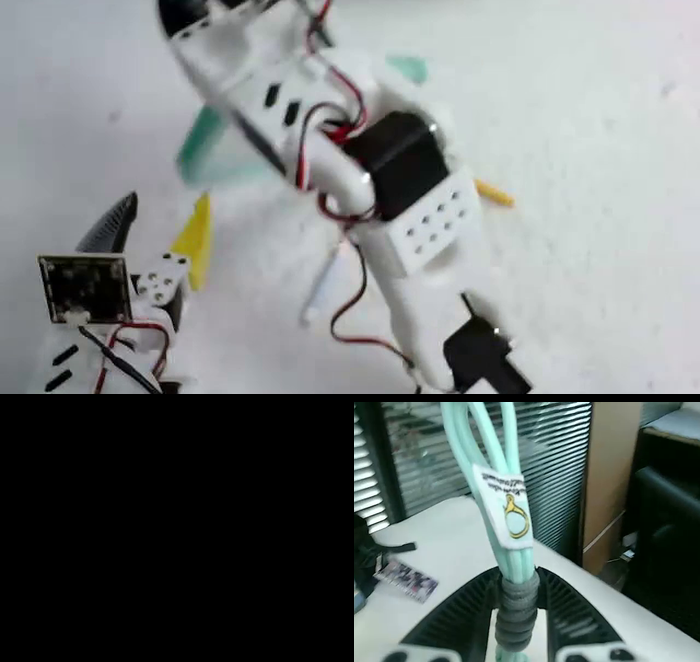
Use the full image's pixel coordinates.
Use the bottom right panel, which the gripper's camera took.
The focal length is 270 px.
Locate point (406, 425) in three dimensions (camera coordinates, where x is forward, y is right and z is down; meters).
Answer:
(0.586, -0.260, -0.228)

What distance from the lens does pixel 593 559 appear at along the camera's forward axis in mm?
1343

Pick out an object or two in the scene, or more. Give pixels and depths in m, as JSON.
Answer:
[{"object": "small printed card", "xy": [406, 577], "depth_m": 0.494}]

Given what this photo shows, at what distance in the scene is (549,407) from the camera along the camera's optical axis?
84.2 centimetres

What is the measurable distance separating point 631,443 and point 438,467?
2.908ft

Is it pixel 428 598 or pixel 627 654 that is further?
pixel 428 598

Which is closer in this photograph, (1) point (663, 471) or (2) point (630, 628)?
(2) point (630, 628)

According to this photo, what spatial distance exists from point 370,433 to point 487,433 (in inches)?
21.54

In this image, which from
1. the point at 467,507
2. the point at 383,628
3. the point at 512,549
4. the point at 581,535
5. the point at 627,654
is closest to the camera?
the point at 627,654

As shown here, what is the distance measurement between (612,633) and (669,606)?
24.31 inches

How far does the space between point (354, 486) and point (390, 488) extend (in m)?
0.068

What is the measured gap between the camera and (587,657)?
0.254 ft

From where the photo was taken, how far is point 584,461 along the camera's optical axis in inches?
43.14

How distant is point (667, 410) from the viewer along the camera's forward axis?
4.618 ft

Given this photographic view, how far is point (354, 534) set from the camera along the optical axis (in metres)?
0.418

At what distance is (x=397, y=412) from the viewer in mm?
560

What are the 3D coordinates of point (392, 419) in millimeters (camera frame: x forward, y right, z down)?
(562, -276, -232)

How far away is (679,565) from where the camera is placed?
54.3 cm
